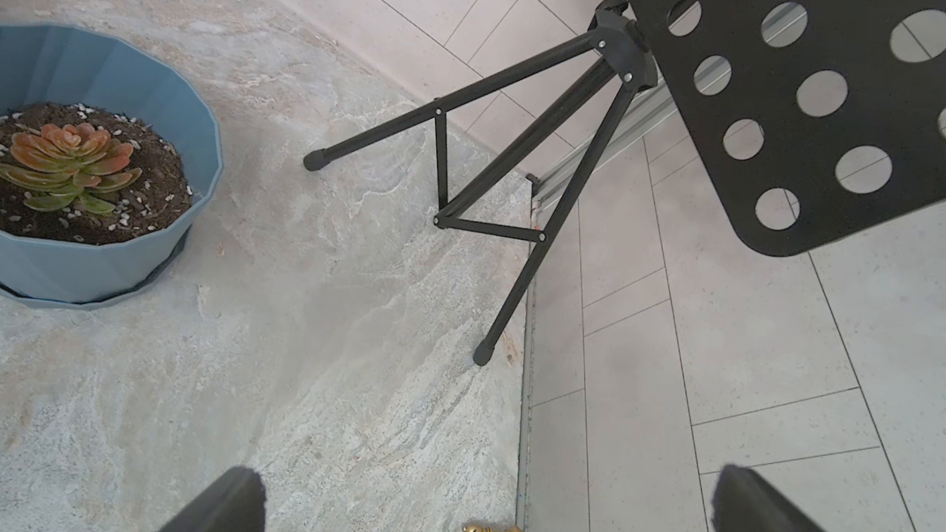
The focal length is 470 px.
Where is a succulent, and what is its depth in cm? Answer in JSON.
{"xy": [77, 156], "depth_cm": 28.6}
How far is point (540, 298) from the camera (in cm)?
68.3
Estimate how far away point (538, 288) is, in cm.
69.8
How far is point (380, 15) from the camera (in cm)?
59.2
